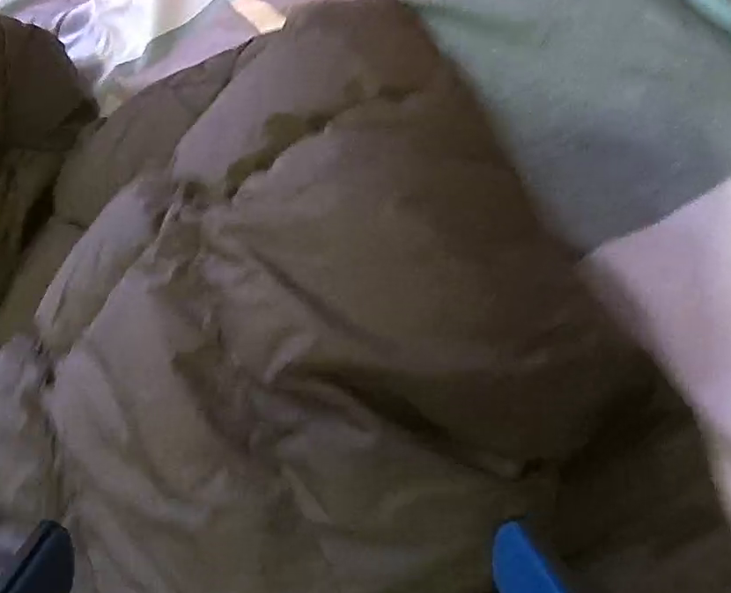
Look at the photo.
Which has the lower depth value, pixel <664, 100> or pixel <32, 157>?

Pixel <664, 100>, it seems.

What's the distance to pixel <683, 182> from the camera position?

The camera is 184 mm from pixel <683, 182>.

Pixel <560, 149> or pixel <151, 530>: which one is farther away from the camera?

Pixel <560, 149> is farther.

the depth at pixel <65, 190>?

278 mm or so.

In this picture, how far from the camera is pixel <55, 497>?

It's 197 mm away.

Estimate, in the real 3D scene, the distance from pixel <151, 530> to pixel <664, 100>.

I'd say 263 mm.

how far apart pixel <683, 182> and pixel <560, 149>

I get 52 mm.

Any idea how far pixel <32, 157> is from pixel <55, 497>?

Roughly 200 mm in a straight line.

